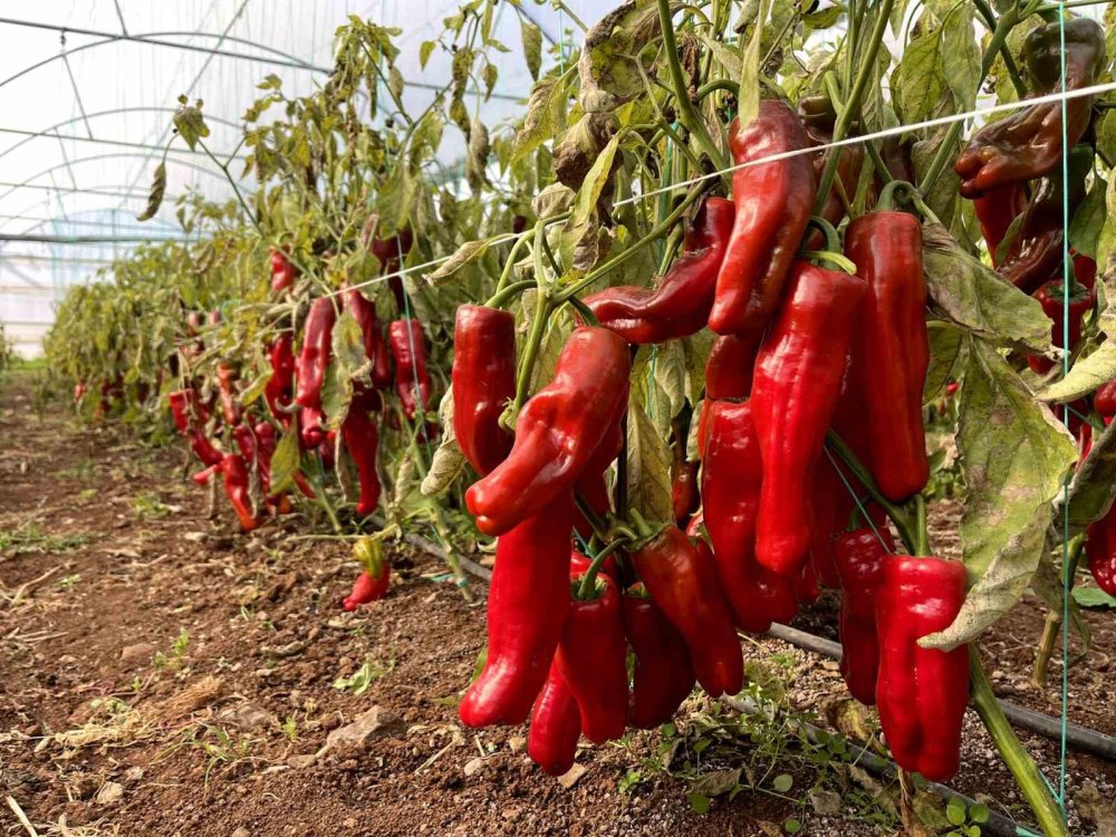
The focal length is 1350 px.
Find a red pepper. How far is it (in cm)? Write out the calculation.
Position in the image: (799, 404)
Edges: (772, 569), (821, 268)
Apparent span = sqrt((821 - 772)^2 + (569 - 268)^2) = 305 px
True span: about 14.7 cm
Depth = focal length * true span / apparent span = 1350 * 14.7 / 305 = 65.1 cm
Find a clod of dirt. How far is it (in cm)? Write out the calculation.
Position in the image: (364, 731)
Edges: (318, 751), (401, 718)
Apparent span = sqrt((401 - 318)^2 + (751 - 718)^2) = 89 px
True span: about 7.0 cm
Depth = focal length * true span / apparent span = 1350 * 7.0 / 89 = 106.2 cm
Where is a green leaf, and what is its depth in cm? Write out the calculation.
Position in the image: (1002, 489)
Edges: (973, 638), (1011, 368)
Apparent span = sqrt((1011 - 973)^2 + (638 - 368)^2) = 273 px
True span: about 13.6 cm
Depth = focal length * true span / apparent span = 1350 * 13.6 / 273 = 67.3 cm
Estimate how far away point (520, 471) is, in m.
0.65
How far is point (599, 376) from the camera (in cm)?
65.8
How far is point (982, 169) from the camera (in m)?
0.76
